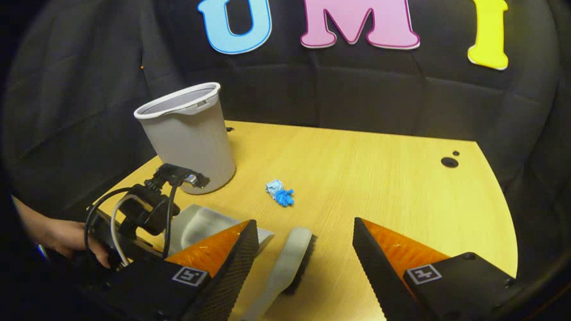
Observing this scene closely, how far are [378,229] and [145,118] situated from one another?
1.392 feet

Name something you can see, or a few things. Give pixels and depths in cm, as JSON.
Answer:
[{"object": "dustpan", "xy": [201, 224], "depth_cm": 39.7}, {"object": "trash", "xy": [279, 193], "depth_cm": 44.3}, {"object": "broom", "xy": [285, 268], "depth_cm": 27.1}, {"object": "bin", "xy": [188, 140], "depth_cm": 38.9}]

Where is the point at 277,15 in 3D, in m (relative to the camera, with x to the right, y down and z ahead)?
(-0.035, -0.509, 0.489)

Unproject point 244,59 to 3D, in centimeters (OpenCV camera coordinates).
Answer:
(-15.8, -40.9, 65.1)

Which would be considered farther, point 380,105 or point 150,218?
point 380,105

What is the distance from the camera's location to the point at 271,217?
40.5cm

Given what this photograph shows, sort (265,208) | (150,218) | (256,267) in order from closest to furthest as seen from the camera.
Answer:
(150,218)
(256,267)
(265,208)

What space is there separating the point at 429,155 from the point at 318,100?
1.324ft

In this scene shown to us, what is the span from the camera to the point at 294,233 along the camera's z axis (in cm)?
32.7

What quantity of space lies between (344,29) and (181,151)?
550 millimetres

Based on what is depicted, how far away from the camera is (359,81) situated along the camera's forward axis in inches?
21.09

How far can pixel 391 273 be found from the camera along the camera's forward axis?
0.253 feet

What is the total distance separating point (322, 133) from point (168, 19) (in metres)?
0.957

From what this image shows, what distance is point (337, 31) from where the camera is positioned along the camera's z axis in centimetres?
45.8

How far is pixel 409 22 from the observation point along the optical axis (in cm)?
34.6

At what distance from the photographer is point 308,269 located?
292mm

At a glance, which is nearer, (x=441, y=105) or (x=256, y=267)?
(x=256, y=267)

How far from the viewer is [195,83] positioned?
0.839 metres
